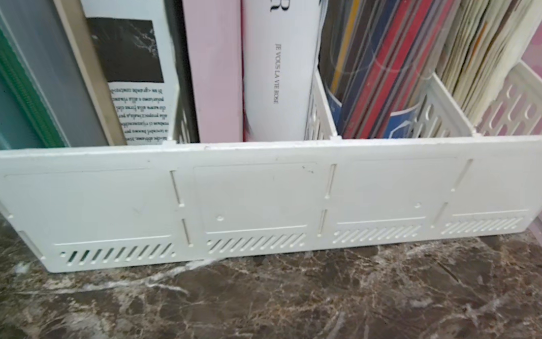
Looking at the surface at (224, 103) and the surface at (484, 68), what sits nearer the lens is the surface at (224, 103).
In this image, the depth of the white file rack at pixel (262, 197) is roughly 19 centimetres.
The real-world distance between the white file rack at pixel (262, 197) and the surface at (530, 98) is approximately 21 centimetres.
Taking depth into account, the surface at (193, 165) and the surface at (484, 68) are 21 centimetres apart.
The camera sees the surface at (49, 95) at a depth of 17 centimetres.
